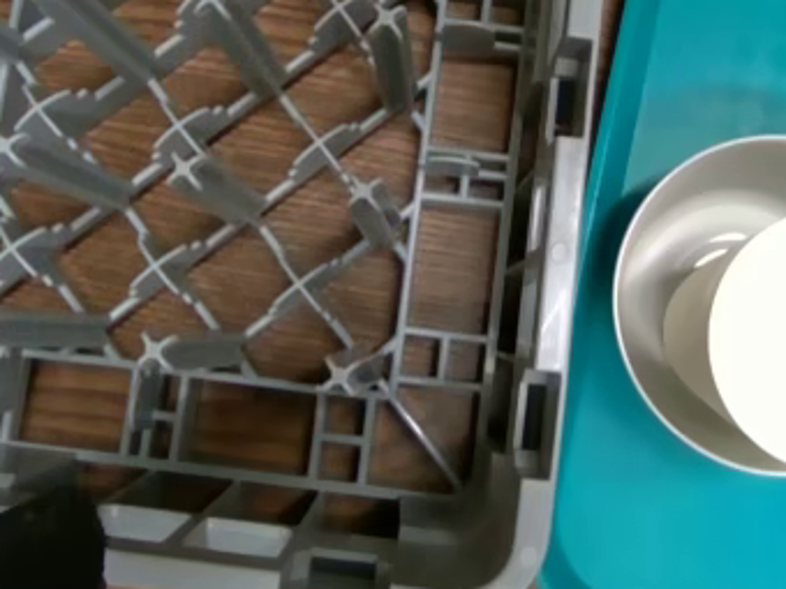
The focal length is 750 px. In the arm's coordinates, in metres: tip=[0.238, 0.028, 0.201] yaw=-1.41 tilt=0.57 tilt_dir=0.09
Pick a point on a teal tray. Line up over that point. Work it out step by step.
Teal tray: at (680, 567)
Where the gripper would land: (439, 404)
Gap right in the picture ≈ 0.097 m
Gap up in the picture ≈ -0.064 m
Picture right, in the arm's axes = (cos(yaw), sin(yaw)) = (cos(-1.41), sin(-1.41)) = (0.160, -0.987)
Picture up, in the arm's axes = (-sin(yaw), cos(yaw)) = (0.987, 0.160)
Move = gap right * picture right + gap up * picture up = 0.097 * (0.160, -0.987) + (-0.064) * (0.987, 0.160) = (-0.048, -0.106) m
New position = tip + move = (0.238, 0.028) + (-0.048, -0.106) = (0.190, -0.078) m
Distance to move = sqrt((-0.048)^2 + (-0.106)^2) = 0.116 m
Lined up to begin with (within 0.02 m)? 0.116 >= 0.02, so no
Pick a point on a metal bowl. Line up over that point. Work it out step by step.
Metal bowl: at (757, 179)
Where the gripper would land: (439, 404)
Gap right in the picture ≈ 0.123 m
Gap up in the picture ≈ 0.088 m
Picture right, in the arm's axes = (cos(yaw), sin(yaw)) = (cos(-1.41), sin(-1.41)) = (0.160, -0.987)
Picture up, in the arm's axes = (-sin(yaw), cos(yaw)) = (0.987, 0.160)
Move = gap right * picture right + gap up * picture up = 0.123 * (0.160, -0.987) + 0.088 * (0.987, 0.160) = (0.107, -0.107) m
New position = tip + move = (0.238, 0.028) + (0.107, -0.107) = (0.345, -0.079) m
Distance to move = sqrt(0.107^2 + (-0.107)^2) = 0.151 m
Lined up to begin with (within 0.02 m)? 0.151 >= 0.02, so no
